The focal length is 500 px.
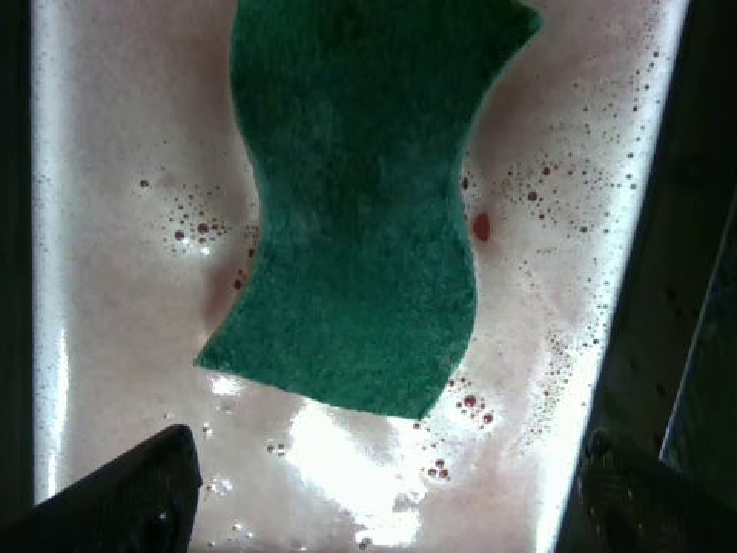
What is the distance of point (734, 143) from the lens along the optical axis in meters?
0.122

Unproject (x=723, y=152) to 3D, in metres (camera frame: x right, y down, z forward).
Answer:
(0.092, -0.032, 0.124)

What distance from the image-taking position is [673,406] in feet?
0.444

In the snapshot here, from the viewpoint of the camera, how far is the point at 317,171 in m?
0.120

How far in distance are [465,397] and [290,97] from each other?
4.09 inches

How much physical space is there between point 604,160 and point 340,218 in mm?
81

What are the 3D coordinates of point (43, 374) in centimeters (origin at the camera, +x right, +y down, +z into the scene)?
(-9.5, 2.9, 14.9)

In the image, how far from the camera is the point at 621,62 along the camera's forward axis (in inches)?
5.40

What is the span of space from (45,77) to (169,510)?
11.3cm

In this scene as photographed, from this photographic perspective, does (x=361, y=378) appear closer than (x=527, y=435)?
Yes

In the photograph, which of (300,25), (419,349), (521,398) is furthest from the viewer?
(521,398)

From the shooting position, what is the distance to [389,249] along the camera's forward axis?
12.6 cm

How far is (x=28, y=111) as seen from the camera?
0.132 m

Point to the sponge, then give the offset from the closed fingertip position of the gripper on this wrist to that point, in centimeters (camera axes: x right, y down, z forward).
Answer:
(349, 198), offset (-0.8, -5.3, 2.7)

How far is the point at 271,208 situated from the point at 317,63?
0.035m

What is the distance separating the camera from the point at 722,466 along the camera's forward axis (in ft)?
0.592

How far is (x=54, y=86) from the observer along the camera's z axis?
0.132 meters

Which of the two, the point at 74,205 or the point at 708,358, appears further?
the point at 708,358
